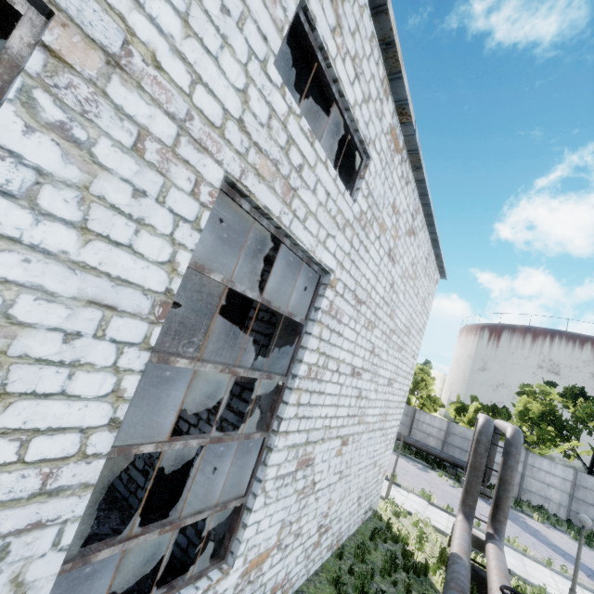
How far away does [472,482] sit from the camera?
12.0m

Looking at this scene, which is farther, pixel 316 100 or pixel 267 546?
pixel 316 100

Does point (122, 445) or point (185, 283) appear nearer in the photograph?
point (122, 445)

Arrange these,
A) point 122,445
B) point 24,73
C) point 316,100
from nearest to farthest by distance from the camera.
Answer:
1. point 24,73
2. point 122,445
3. point 316,100

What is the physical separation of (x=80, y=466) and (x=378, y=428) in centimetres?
982

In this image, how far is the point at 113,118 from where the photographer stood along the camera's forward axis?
227cm

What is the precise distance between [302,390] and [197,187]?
394 centimetres

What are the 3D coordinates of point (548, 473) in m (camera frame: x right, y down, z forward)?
(19.49, 13.67, 22.97)

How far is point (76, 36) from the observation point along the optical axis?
2010 millimetres

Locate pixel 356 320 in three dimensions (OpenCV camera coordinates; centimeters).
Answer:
(141, 56, 702)

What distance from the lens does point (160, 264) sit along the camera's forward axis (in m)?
2.80

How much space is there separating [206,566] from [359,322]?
526 centimetres

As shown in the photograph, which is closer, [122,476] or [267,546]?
[267,546]

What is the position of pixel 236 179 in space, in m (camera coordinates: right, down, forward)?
(-0.68, -1.32, 3.34)

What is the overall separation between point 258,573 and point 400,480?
15546 millimetres

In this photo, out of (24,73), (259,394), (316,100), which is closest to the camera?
(24,73)

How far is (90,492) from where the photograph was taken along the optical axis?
2676 mm

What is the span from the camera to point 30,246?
202 centimetres

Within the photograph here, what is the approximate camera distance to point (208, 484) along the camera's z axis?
21.0 feet

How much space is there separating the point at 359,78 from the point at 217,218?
3.42 meters

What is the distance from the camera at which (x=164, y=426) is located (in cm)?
755

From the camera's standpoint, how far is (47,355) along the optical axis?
222 cm

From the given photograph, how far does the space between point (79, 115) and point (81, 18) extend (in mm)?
616
